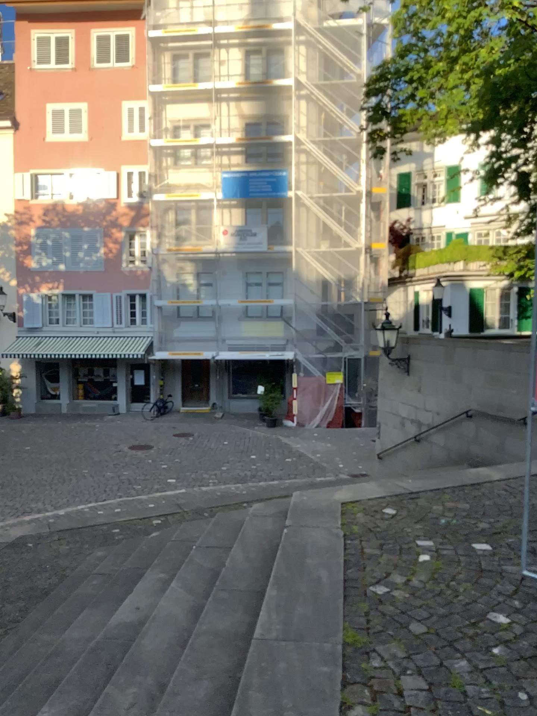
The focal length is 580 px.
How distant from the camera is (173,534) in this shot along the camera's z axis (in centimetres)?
486

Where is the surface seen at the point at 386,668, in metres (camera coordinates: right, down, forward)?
(0.44, 1.19, 2.18)

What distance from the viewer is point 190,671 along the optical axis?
2.36 meters

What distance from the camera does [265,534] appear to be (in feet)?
12.7

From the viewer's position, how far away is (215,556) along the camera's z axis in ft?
12.3

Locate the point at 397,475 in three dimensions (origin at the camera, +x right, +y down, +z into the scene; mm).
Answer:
(1081, 1043, 4863)

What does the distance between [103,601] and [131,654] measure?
1204 mm

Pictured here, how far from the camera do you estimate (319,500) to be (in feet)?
13.9

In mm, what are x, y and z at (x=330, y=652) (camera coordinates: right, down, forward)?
(238, 1145, 2219)

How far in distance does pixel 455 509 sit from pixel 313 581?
5.04ft

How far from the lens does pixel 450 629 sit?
8.10ft

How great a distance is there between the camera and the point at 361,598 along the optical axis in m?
2.70

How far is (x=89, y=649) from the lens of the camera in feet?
10.2

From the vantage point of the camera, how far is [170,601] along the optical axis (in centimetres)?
331
